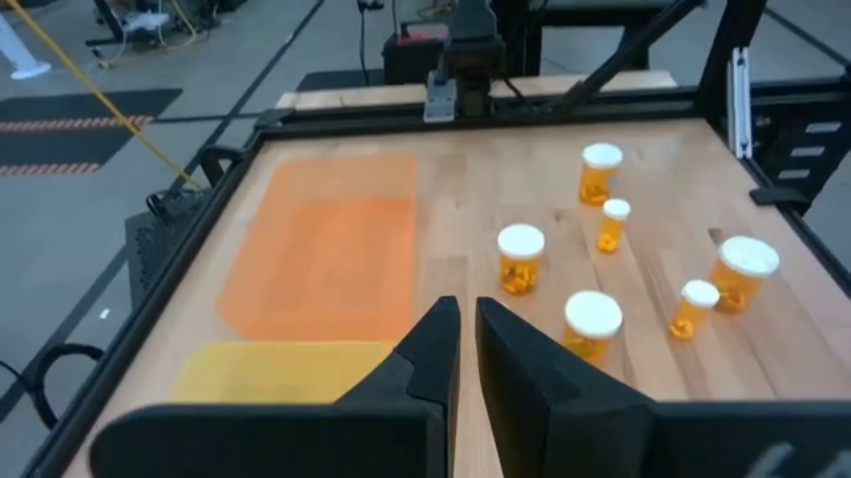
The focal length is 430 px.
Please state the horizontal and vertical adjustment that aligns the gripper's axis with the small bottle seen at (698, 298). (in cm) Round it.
right: 22, down: 11
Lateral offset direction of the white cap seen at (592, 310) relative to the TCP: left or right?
right
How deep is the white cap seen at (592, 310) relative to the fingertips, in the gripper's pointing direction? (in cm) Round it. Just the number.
22
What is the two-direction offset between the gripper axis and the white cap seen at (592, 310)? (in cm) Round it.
right: 13, down: 12
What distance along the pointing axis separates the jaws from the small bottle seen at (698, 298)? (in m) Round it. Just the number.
0.23
